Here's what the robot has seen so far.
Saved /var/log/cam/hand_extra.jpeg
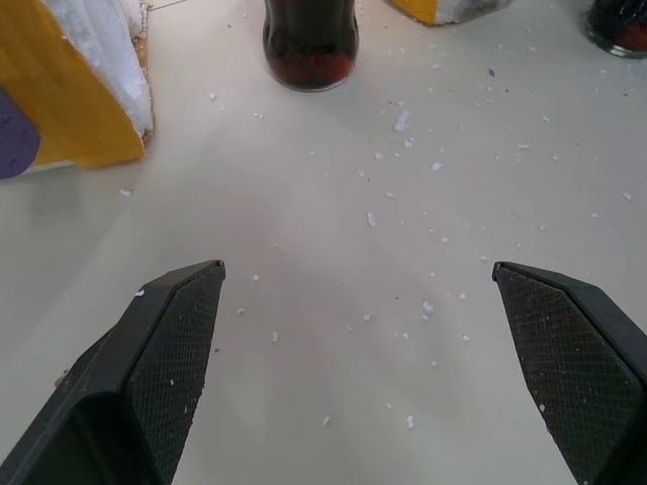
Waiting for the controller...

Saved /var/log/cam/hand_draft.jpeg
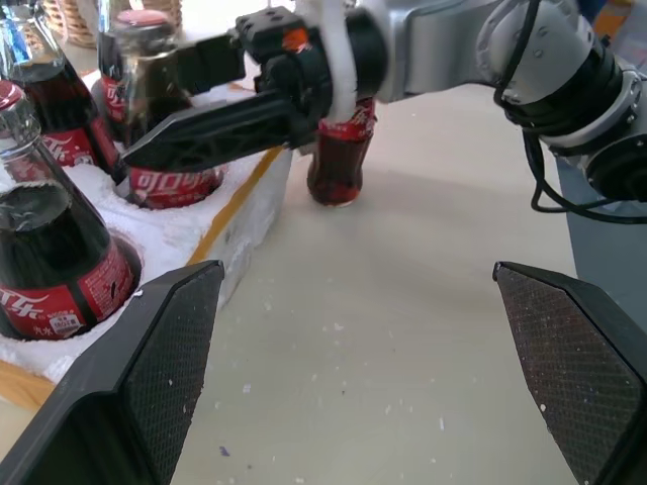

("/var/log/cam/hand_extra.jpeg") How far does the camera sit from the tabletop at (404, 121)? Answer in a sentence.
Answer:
It's about 23 cm away.
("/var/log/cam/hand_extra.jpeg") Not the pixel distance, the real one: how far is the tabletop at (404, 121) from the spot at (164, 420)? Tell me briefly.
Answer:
20 cm or so.
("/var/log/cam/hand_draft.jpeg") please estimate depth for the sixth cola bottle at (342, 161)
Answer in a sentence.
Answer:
The sixth cola bottle at (342, 161) sits about 35 cm away.
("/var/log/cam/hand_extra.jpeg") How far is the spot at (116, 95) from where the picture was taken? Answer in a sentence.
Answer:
The spot at (116, 95) sits about 18 cm away.
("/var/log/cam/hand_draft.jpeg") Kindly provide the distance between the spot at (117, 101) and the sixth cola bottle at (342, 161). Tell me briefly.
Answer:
Just about 18 cm.
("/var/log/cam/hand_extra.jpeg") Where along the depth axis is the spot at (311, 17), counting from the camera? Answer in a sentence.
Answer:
Its depth is about 20 cm.
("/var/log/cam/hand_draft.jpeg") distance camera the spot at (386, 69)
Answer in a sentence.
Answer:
It's roughly 21 cm from the lens.
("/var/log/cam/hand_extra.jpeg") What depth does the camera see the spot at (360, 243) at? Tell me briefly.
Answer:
Approximately 19 cm.
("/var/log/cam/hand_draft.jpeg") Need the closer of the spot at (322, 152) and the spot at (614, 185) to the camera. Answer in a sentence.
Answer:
That would be the spot at (614, 185).
